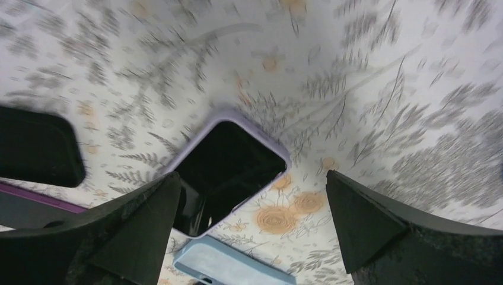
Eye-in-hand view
### The phone at column 233, row 160 left of the gripper? Yes or no?
Yes.

### To grab the lilac case at column 228, row 115, do I steer left or right? Answer in a sentence.
For alignment with the lilac case at column 228, row 115, the direction of travel is left.

### remaining end effector advance to the blue case at column 208, row 260 (mm)? Answer in a sentence.
Looking down the gripper's axis, the fingertips are behind the blue case at column 208, row 260 by 12 millimeters.

### How far forward is the lilac case at column 228, row 115, measured from the fingertips along where the gripper points (mm)? Answer in a sentence.
The forward offset of the lilac case at column 228, row 115 from the gripper's fingertips along the gripper's axis is 57 millimeters.

### Would the phone at column 233, row 160 remain out ahead of the end effector after it moves 90 millimeters forward? Yes or no?
No.

### What lateral offset do the fingertips have to make up to be aligned with the blue case at column 208, row 260 (mm)? Answer in a sentence.
I need to move sideways to line up with the blue case at column 208, row 260, and the move is 56 millimeters to the left.

